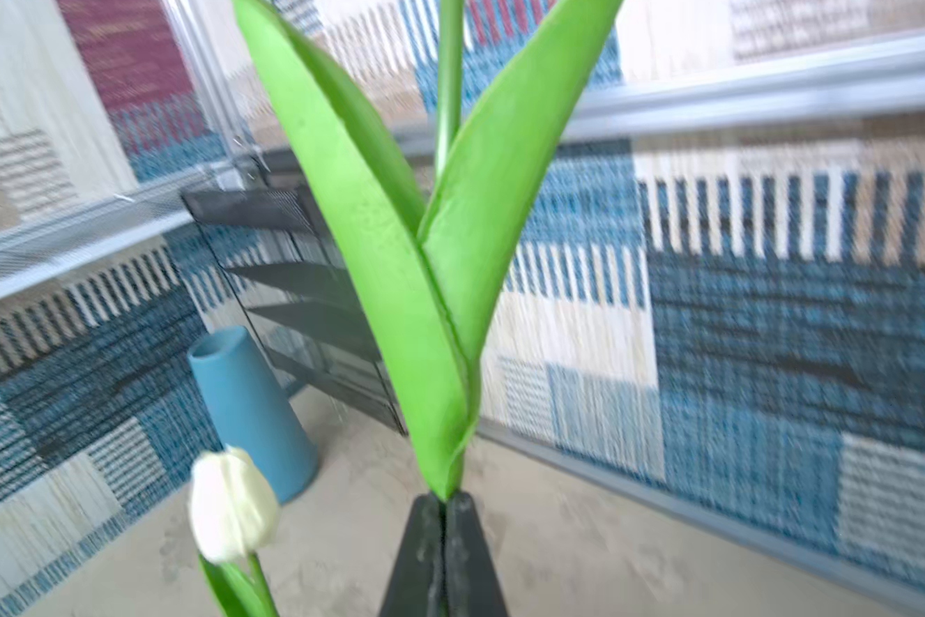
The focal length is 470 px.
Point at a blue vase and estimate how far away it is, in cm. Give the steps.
Position in the image: (256, 422)
Edge pixels: (206, 334), (296, 495)
Size in pixels = sqrt((296 - 206)^2 + (495 - 334)^2) = 184 px
Physical size ≈ 22.6 cm
Depth = focal length * physical size / size in pixels = 470 * 22.6 / 184 = 57.7 cm
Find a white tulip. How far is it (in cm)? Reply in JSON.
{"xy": [233, 500], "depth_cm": 20.0}
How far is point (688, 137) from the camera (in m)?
0.36
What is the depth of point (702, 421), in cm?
45.2
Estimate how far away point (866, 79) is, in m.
0.24
